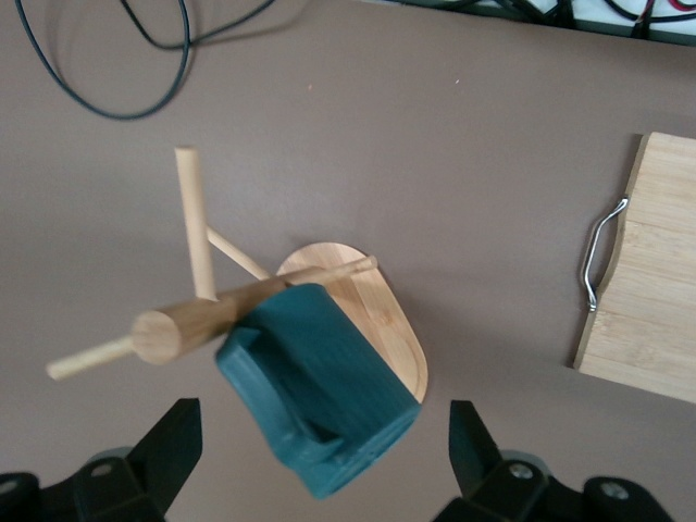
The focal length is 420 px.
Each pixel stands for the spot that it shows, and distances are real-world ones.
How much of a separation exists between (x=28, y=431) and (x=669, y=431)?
2.475 ft

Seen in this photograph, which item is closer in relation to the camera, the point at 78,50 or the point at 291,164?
the point at 291,164

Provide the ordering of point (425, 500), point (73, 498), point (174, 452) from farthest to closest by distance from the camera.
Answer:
point (425, 500) → point (174, 452) → point (73, 498)

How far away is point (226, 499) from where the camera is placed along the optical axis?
50.7 cm

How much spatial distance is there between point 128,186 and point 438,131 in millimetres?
364

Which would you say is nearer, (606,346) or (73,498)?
(73,498)

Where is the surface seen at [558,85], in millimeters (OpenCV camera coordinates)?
(205, -179, 415)

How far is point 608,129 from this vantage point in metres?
0.41

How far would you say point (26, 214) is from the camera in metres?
0.53

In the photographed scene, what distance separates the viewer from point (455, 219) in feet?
1.45

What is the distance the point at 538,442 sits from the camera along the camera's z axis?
44.2 centimetres

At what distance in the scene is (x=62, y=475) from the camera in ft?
1.78

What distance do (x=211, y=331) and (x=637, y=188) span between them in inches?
15.85

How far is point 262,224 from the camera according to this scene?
47.5 centimetres

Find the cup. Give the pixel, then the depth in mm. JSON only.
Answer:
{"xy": [314, 385], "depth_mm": 206}

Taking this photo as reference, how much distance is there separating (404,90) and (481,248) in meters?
0.18

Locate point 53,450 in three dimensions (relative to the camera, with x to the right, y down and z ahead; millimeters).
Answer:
(-387, 241, 543)

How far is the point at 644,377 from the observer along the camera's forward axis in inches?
15.96
